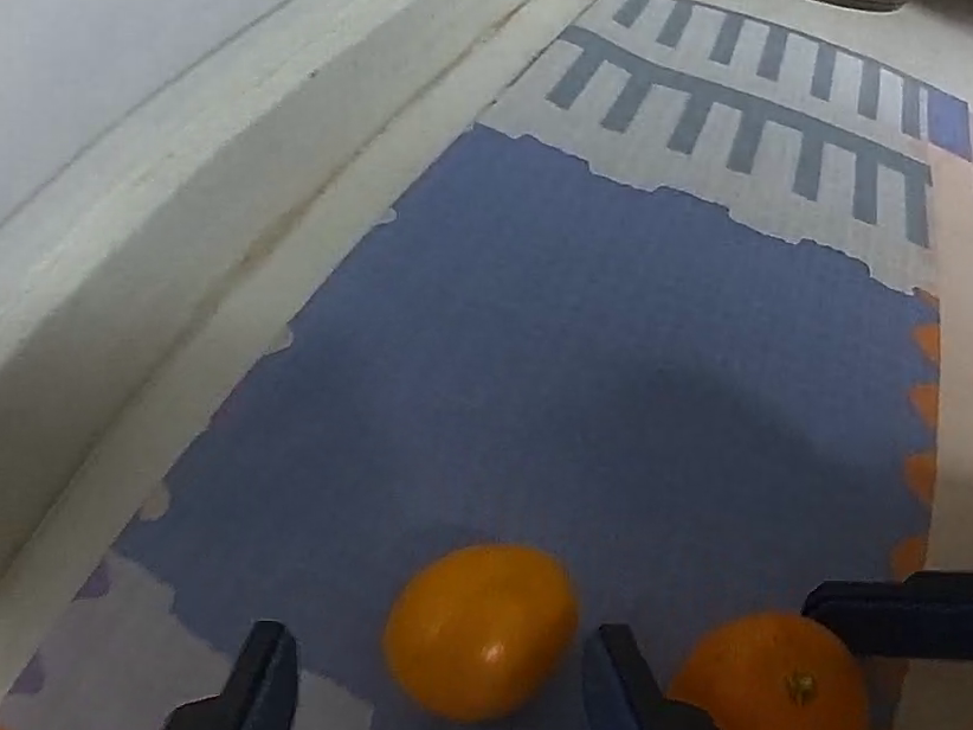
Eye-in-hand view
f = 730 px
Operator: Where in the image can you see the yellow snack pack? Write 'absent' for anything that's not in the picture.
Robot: absent
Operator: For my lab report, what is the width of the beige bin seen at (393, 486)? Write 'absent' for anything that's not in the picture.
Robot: absent
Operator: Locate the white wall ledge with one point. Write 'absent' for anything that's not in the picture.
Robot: (69, 314)
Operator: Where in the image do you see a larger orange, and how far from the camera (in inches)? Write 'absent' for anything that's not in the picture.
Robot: (772, 711), 4.3 inches
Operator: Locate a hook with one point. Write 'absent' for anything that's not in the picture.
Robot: absent
